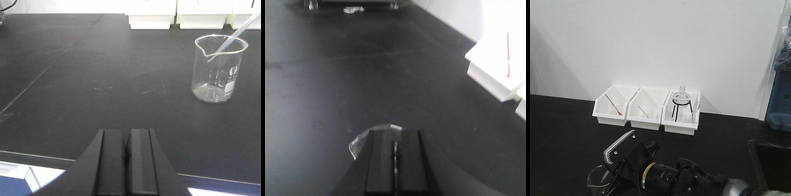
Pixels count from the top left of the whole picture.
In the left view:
Query: Can you tell how far the bench at <103, 69> is from the camera? Reply in plain English.
Result: About 483 mm.
Query: Need to know the nearer one: the matte table at <103, 60> or the surface at <37, 51>. Reply in plain English.
Result: The matte table at <103, 60> is the nearer one.
Query: The surface at <145, 190> vs the surface at <257, 94>, which is nearer the lens? Reply in plain English.
Result: That's the surface at <145, 190>.
